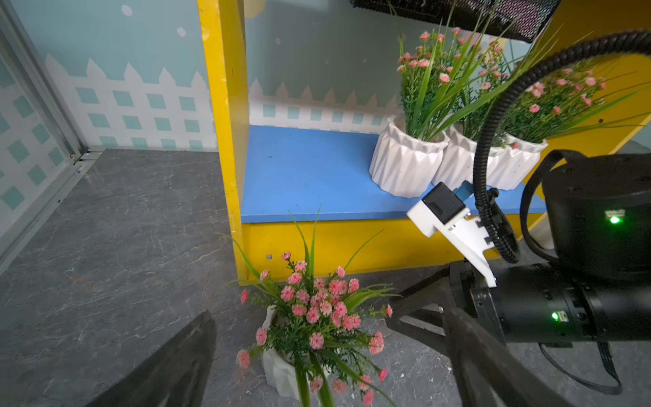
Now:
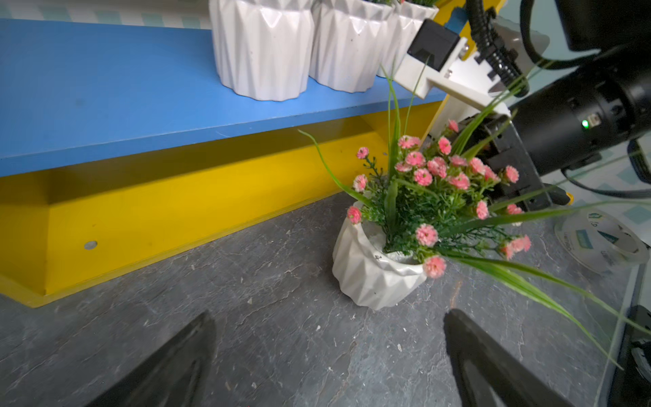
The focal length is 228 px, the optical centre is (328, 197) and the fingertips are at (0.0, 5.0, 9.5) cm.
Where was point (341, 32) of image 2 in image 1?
[461, 160]
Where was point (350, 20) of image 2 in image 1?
[470, 155]
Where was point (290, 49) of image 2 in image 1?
[425, 172]
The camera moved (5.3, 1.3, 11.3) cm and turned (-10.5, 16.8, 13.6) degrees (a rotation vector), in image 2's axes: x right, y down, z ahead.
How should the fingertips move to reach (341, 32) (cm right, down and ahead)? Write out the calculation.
In image 1: (461, 160)
Lens distortion: small, but non-square pixels can throw off triangulation
Depth by eye ≈ 22.4 cm
Right of the camera ≈ 1.2 cm
Down from the camera ≈ -15.2 cm
From the fingertips = (right, down, depth) − fingertips = (1.2, -15.2, 22.4) − (0.0, 5.0, 9.5) = (1.2, -20.2, 12.9) cm
Would the fingertips close on that exact spot? no
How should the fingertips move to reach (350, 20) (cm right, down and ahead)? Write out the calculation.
In image 1: (470, 155)
Lens distortion: small, but non-square pixels can throw off triangulation
Depth by eye ≈ 21.8 cm
Right of the camera ≈ 2.1 cm
Down from the camera ≈ -15.9 cm
From the fingertips = (right, down, depth) − fingertips = (2.1, -15.9, 21.8) − (0.0, 5.0, 9.5) = (2.1, -20.9, 12.3) cm
Would the fingertips close on that exact spot? no
